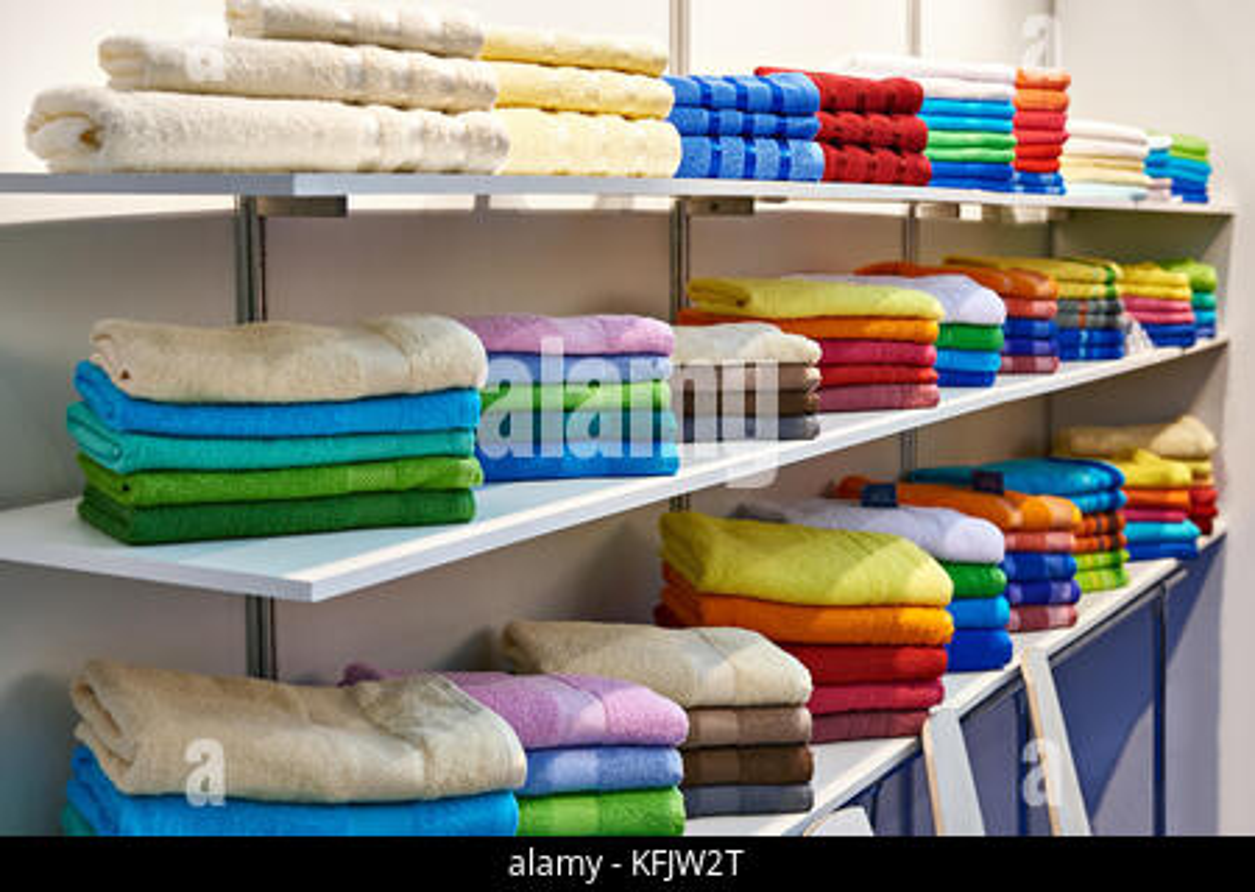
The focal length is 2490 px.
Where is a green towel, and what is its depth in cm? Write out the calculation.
Location: (249, 450)
Opposite edges: (79, 444), (472, 452)
Size in pixels = sqrt((472 - 79)^2 + (452 - 444)^2) = 393 px
Physical size ≈ 30.4 cm
Distance from the camera = focal length * physical size / size in pixels = 2490 * 30.4 / 393 = 192.6 cm
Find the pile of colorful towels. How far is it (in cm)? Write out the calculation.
Location: (274, 427)
Opposite edges: (73, 433), (475, 416)
Size in pixels = sqrt((475 - 73)^2 + (433 - 416)^2) = 402 px
Physical size ≈ 31.3 cm
Distance from the camera = focal length * physical size / size in pixels = 2490 * 31.3 / 402 = 193.9 cm
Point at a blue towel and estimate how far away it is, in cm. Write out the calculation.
Location: (280, 815)
Opposite edges: (73, 804), (514, 820)
Size in pixels = sqrt((514 - 73)^2 + (820 - 804)^2) = 441 px
Physical size ≈ 34.6 cm
Distance from the camera = focal length * physical size / size in pixels = 2490 * 34.6 / 441 = 195.4 cm
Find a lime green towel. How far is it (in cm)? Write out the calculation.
Location: (283, 480)
Opposite edges: (90, 486), (481, 475)
Size in pixels = sqrt((481 - 90)^2 + (486 - 475)^2) = 391 px
Physical size ≈ 30.5 cm
Distance from the camera = focal length * physical size / size in pixels = 2490 * 30.5 / 391 = 194.2 cm
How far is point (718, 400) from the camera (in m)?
2.52
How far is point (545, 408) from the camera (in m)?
2.26
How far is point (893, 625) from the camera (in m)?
2.68
